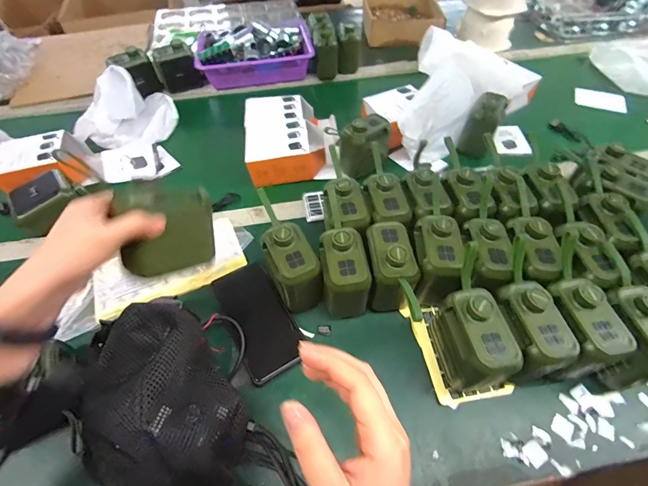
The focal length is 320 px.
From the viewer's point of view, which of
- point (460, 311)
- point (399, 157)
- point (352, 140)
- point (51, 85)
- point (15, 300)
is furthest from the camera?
point (51, 85)

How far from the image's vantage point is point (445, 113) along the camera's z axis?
61.6 centimetres

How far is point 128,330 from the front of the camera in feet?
1.170

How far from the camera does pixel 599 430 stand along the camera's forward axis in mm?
350

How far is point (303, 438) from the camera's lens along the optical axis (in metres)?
0.190

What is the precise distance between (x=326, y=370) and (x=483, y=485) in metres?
0.256

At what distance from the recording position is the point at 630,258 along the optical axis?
15.22 inches

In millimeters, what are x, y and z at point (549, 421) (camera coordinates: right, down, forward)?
(247, 196, 354)

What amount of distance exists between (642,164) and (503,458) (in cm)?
45.5

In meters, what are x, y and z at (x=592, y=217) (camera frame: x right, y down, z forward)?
(0.356, -0.033, 0.428)

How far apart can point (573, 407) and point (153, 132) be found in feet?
2.672

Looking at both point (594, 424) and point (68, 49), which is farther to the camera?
point (68, 49)

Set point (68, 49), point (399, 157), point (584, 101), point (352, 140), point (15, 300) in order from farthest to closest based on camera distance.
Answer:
point (68, 49)
point (584, 101)
point (399, 157)
point (352, 140)
point (15, 300)

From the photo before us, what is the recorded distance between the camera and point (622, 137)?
67.6 cm

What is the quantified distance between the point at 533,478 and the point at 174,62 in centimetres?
96.4

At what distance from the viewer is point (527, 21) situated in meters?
1.011

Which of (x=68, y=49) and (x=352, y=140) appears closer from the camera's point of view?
(x=352, y=140)

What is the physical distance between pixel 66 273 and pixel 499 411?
450mm

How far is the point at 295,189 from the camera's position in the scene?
0.602 metres

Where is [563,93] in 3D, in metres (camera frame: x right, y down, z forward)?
(0.550, -0.345, 0.743)

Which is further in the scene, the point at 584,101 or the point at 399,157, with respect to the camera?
the point at 584,101

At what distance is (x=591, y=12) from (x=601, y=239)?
3.122ft

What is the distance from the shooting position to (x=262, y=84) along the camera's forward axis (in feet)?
2.656
